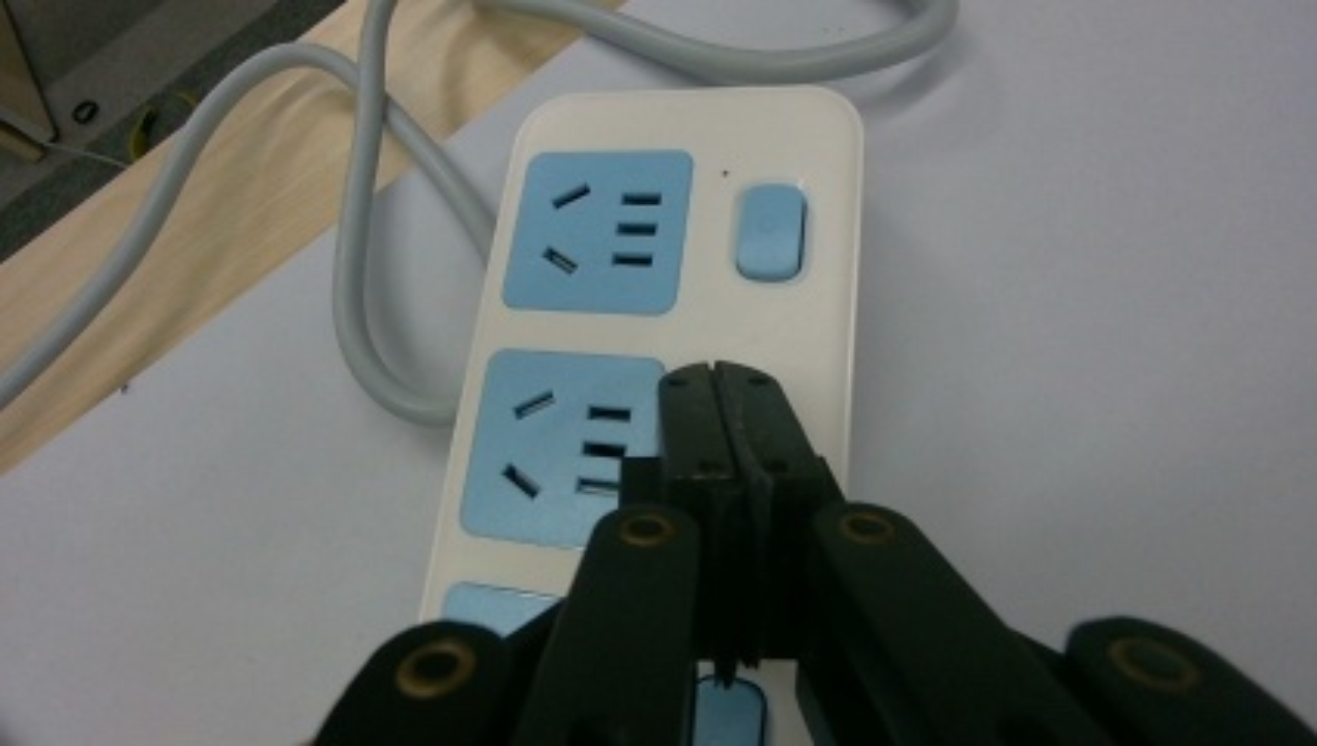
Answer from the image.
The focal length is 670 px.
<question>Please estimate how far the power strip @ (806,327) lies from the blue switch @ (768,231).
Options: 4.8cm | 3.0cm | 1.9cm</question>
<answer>1.9cm</answer>
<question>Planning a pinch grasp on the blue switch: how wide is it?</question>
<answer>1.2cm</answer>
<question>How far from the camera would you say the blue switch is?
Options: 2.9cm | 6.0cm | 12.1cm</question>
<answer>12.1cm</answer>
